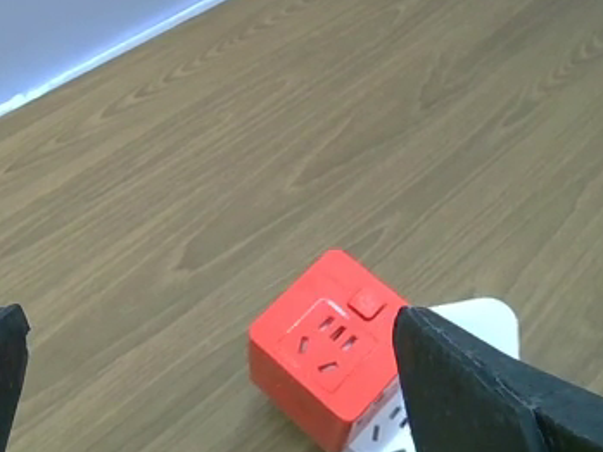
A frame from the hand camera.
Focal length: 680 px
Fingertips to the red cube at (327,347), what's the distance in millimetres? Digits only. 147
